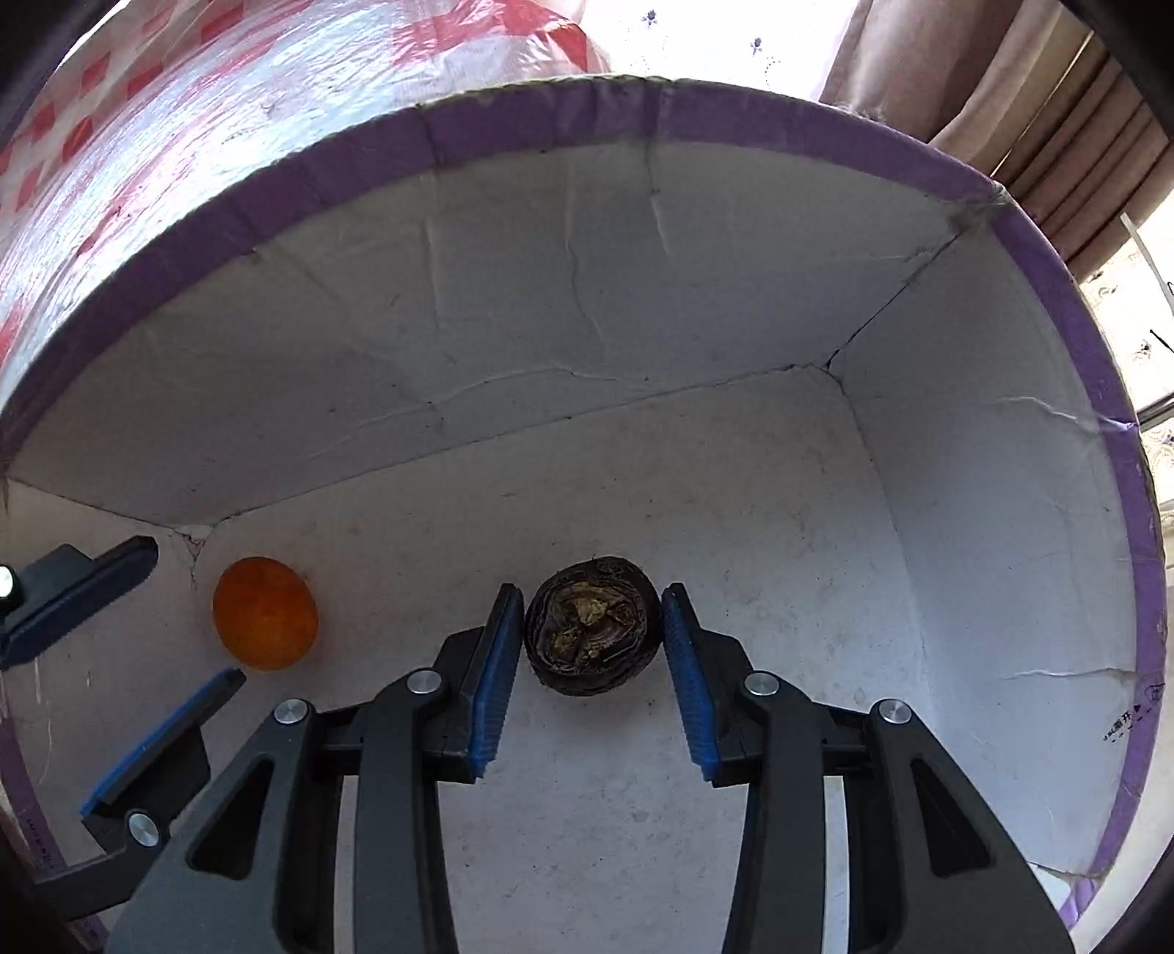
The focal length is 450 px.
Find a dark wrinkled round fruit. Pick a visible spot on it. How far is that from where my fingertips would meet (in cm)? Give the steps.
Where the fingertips would meet: at (593, 611), depth ~ 12.9 cm
Dark wrinkled round fruit: at (593, 626), depth ~ 10.8 cm
Ahead = object depth - fingertip depth = 10.8 - 12.9 = -2.1 cm
Right of the fingertips ~ 0.0 cm
Down from the fingertips ~ -0.2 cm
Straight-line distance = sqrt(ahead**2 + right**2 + down**2) = sqrt((-2.1)**2 + 0.0**2 + (-0.2)**2) = 2.1 cm
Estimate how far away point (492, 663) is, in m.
0.086
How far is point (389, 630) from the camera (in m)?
0.135
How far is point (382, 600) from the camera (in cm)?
13.8
